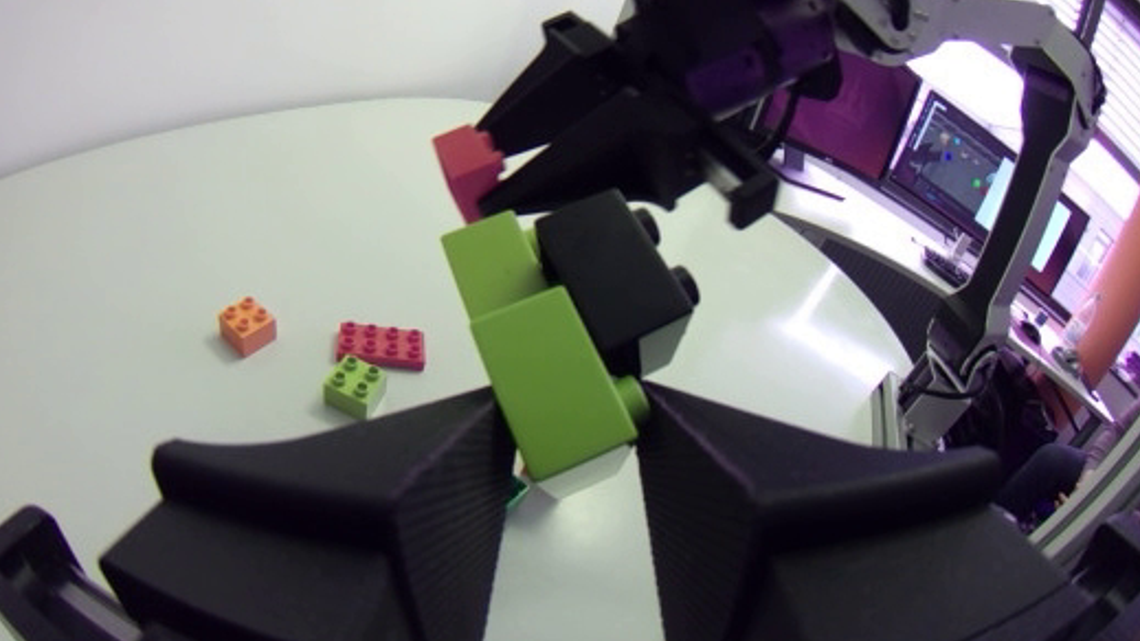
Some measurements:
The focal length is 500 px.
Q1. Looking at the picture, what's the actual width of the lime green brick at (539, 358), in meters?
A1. 0.020 m

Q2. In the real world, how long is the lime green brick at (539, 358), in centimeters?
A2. 3.2 cm

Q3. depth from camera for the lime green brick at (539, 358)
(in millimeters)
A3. 89 mm

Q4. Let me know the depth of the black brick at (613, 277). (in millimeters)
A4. 99 mm

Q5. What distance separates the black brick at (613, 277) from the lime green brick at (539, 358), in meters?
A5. 0.022 m

